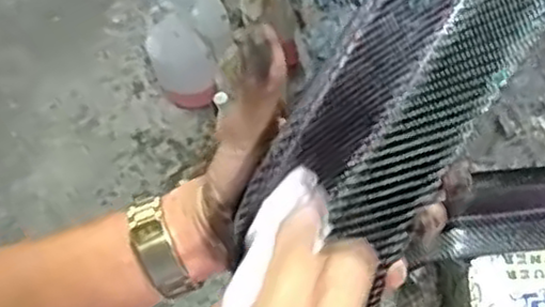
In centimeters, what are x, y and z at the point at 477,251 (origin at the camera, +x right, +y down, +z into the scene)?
(19.7, 9.5, 67.7)

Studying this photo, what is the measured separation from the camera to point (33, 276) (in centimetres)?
41.4

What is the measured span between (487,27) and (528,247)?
39.7cm

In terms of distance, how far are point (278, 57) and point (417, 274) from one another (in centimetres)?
49.7

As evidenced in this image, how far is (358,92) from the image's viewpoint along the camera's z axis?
34.5 centimetres

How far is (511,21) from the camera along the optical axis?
33.6 centimetres

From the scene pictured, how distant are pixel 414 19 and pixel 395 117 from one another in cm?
4.6

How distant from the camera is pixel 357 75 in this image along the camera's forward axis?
34.2cm

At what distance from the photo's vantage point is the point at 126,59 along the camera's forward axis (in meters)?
1.963

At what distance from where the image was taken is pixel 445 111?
0.342 metres

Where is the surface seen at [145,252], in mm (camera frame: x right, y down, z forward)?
(-68, 56, 422)

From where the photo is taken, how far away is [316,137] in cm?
34.6

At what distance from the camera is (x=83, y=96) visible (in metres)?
1.939

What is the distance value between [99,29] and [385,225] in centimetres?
177.0

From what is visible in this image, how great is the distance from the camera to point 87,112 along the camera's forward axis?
195.3 cm

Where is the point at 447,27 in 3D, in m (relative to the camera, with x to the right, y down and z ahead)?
(0.083, -0.060, 0.340)
